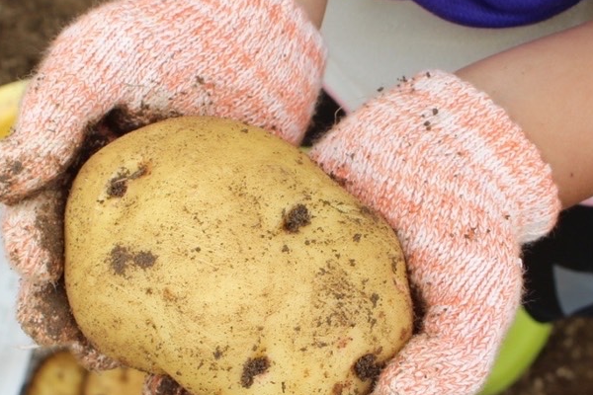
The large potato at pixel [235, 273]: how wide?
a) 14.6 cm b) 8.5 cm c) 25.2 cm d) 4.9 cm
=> b
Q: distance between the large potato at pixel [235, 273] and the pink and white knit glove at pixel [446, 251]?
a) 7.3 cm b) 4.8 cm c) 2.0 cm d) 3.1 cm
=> a
